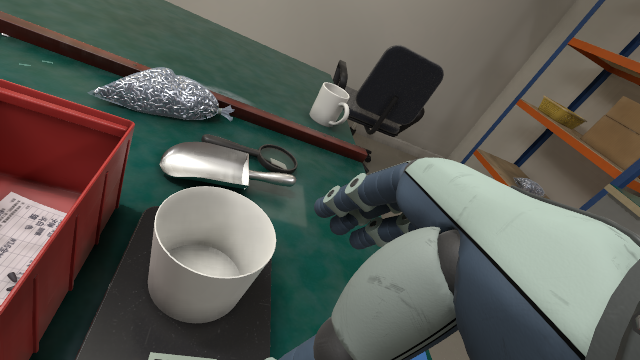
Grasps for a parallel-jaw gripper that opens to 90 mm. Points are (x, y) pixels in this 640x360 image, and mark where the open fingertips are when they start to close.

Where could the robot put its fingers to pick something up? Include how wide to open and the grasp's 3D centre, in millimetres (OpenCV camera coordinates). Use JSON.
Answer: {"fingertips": [[215, 323], [231, 268]], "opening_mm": 59, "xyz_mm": [-89, 106, 308]}

